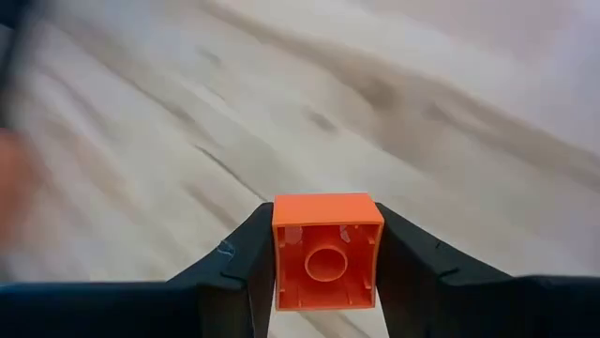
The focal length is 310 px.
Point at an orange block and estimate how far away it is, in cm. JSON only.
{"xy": [328, 224], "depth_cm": 8.3}
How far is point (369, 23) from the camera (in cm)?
23.4
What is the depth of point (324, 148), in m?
0.24
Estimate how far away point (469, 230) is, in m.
0.20
